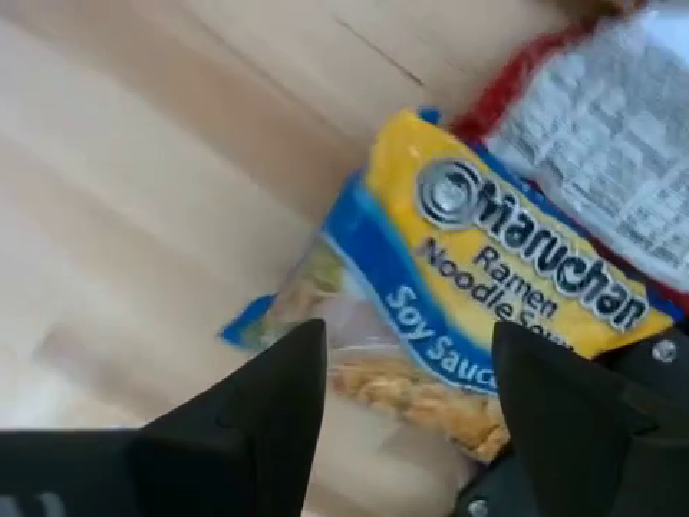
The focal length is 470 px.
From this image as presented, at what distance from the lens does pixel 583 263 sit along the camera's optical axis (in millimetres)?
123

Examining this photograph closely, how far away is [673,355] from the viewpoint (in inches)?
5.36

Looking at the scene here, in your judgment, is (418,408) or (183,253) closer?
(418,408)

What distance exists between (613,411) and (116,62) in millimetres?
173

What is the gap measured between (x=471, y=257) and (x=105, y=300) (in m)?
0.150

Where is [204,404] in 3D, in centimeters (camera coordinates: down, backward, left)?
(2.1, -6.7, 2.0)

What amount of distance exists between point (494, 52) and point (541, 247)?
0.239 feet

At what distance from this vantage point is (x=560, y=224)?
121 millimetres

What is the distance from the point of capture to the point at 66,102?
16.6cm

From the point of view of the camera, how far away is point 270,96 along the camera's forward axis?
16.2cm

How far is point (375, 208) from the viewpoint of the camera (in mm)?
122

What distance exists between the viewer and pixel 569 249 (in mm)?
122

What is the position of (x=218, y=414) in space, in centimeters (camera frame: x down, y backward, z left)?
(2.1, -6.4, 1.7)

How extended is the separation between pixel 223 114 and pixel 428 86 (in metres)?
0.071

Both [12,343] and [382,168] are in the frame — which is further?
[12,343]

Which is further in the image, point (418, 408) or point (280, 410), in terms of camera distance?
point (418, 408)

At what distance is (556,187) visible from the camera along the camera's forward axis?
0.428 feet

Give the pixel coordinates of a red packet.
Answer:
[678, 129]
